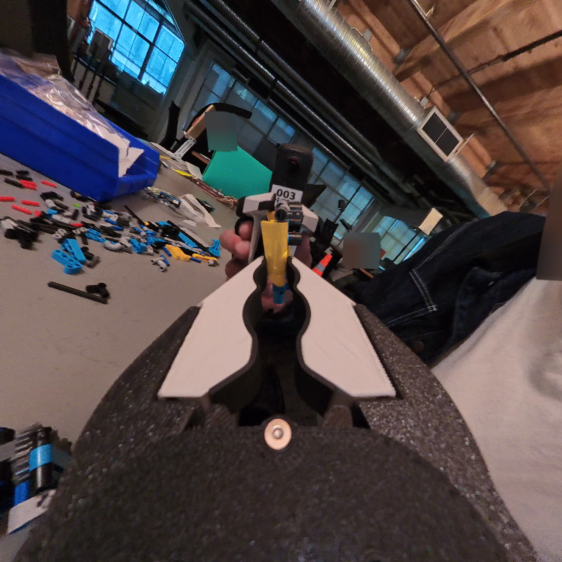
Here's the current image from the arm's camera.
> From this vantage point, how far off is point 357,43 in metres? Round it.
Somewhere near 2.8 m.
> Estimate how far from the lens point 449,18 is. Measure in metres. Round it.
Estimated at 2.6 m.
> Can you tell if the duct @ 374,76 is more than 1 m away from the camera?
Yes
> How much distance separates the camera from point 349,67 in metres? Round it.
Around 3.0 m.
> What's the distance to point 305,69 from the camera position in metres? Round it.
The camera is 4.1 m from point 305,69.
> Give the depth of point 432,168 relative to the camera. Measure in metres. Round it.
It's 3.7 m away.
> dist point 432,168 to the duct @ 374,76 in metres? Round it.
That's roughly 1.7 m.
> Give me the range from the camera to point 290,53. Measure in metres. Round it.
4.0 m or so.
